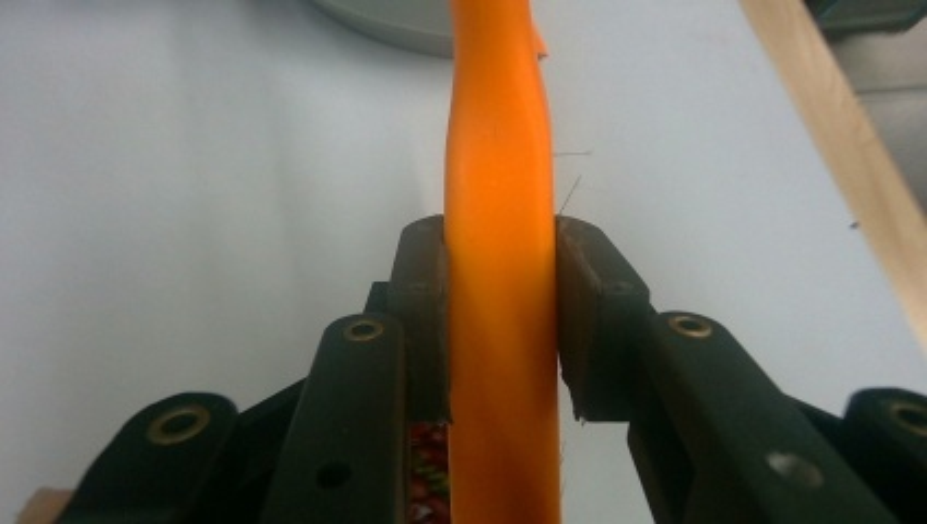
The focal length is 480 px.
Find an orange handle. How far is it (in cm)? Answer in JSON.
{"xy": [499, 180], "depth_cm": 8.2}
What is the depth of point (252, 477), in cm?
6.2
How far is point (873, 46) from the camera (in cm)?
154.3
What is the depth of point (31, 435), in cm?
16.4
